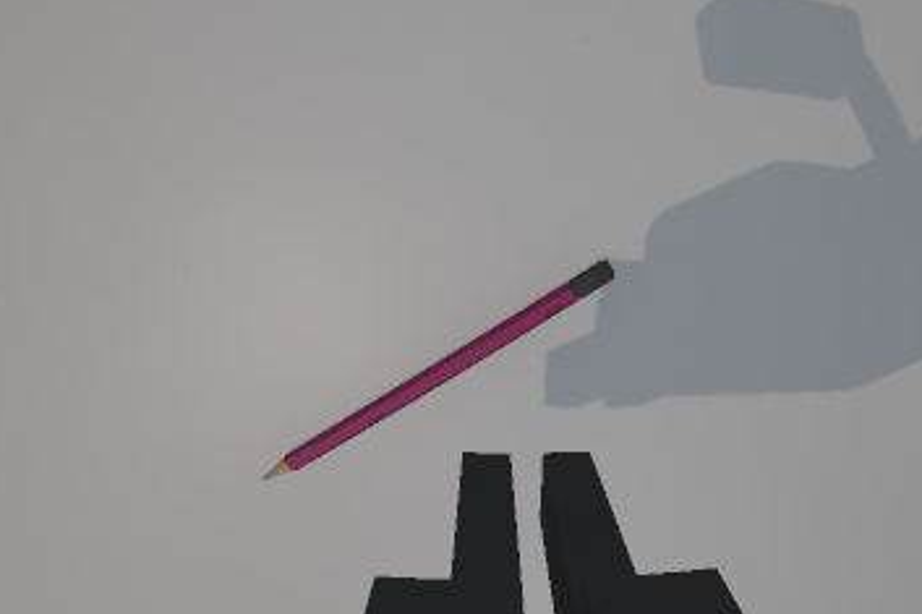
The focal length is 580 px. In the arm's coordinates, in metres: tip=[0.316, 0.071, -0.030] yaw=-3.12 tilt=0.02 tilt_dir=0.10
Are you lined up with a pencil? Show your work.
Pencil: at (447, 367)
Going straight down, the gripper lands at: (519, 407)
Gap right in the image ~ -0.023 m
Gap up in the image ~ 0.016 m
Image right, in the arm's axes = (cos(yaw), sin(yaw)) = (cos(-3.12), sin(-3.12)) = (-1.000, -0.022)
Image up, in the arm's axes = (-sin(yaw), cos(yaw)) = (0.022, -1.000)
Move = gap right * image right + gap up * image up = -0.023 * (-1.000, -0.022) + 0.016 * (0.022, -1.000) = (0.023, -0.015) m
Goal = tip + move = (0.316, 0.071) + (0.023, -0.015) = (0.339, 0.056) m
Length of the move = sqrt(0.023**2 + (-0.015)**2) = 0.027 m
Lined up (within 0.02 m)? 0.027 >= 0.02, so no
